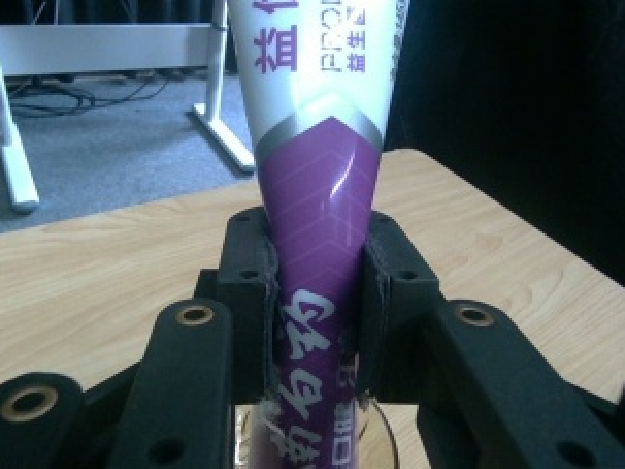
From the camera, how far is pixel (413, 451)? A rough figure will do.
295 millimeters
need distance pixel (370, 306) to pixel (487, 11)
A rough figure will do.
1562 millimeters
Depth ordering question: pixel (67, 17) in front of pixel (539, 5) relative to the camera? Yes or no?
no
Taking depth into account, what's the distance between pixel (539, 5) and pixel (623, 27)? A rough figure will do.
230 millimeters
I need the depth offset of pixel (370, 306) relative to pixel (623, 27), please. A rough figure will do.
-1041 millimeters
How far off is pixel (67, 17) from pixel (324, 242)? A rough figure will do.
1937 millimeters
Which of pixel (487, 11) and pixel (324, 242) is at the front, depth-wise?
pixel (324, 242)
